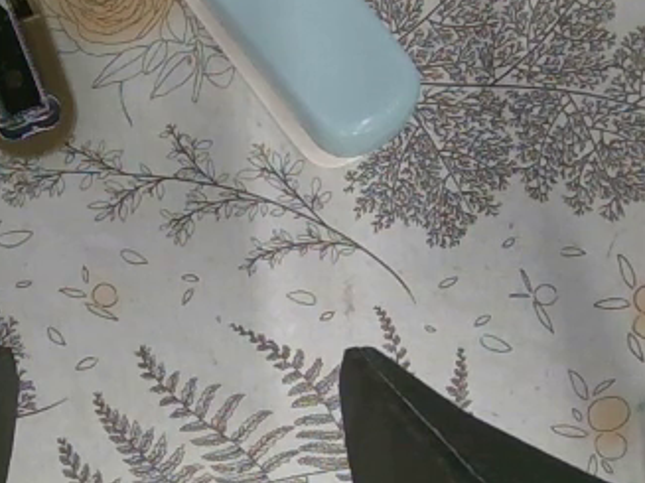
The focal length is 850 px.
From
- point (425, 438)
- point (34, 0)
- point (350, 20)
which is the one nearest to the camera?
point (425, 438)

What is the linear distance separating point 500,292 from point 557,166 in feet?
0.13

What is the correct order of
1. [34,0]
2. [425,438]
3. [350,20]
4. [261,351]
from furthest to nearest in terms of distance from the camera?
[261,351], [34,0], [350,20], [425,438]

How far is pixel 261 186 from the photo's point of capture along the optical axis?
9.91 inches

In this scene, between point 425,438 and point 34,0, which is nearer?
point 425,438

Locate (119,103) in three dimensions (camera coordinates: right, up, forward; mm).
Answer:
(-60, 41, 244)

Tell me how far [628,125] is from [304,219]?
0.10 m

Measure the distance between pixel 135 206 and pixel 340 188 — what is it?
0.06 m

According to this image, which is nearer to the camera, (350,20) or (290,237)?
(350,20)

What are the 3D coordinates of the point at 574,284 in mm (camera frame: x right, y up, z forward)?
(74, -13, 267)

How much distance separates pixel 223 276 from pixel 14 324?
0.06 metres

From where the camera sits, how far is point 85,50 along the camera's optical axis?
9.52 inches

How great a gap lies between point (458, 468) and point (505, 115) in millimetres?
184

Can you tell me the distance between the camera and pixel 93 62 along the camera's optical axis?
0.24 metres

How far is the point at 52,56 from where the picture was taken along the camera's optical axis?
0.779ft

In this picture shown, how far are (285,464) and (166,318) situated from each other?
5.7 centimetres

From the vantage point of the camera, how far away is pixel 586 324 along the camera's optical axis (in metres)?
0.27

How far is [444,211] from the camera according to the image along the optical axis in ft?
0.85

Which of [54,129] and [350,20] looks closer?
[350,20]

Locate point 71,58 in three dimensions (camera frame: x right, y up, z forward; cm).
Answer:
(-7.4, 5.4, 24.1)

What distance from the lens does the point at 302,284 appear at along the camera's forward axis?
0.26 meters

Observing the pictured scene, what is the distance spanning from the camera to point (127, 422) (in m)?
0.25

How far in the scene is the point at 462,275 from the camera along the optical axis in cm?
26.2
